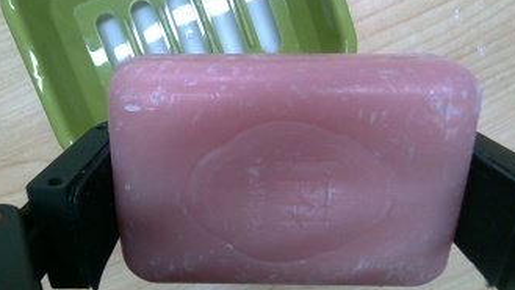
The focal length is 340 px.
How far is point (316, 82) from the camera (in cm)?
6.1
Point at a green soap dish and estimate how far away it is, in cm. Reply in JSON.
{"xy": [108, 2], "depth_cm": 15.4}
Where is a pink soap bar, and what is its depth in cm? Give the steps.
Location: (290, 157)
Edge pixels: (113, 170), (467, 170)
Size in the image = 467 − 113 = 354 px
True size ≈ 7.3 cm
Distance from the camera = focal length × true size ÷ size in the image = 340 × 7.3 ÷ 354 = 7.0 cm
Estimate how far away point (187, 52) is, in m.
0.16
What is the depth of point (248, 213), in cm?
7.0
